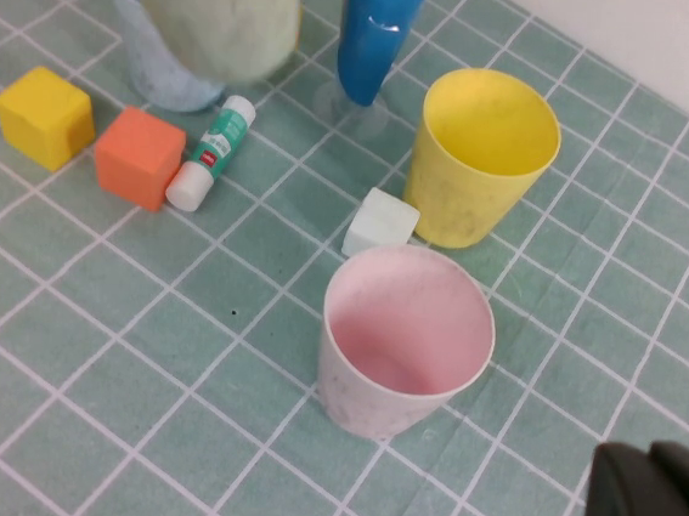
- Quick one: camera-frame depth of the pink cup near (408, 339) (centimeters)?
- ~39.8cm.
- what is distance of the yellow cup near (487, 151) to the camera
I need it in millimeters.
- ~459mm.
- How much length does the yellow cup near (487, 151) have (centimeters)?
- ~10.6cm.
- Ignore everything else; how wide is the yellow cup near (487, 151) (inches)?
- ~2.9in.
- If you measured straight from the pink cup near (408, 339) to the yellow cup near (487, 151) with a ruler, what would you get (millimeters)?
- ~140mm.
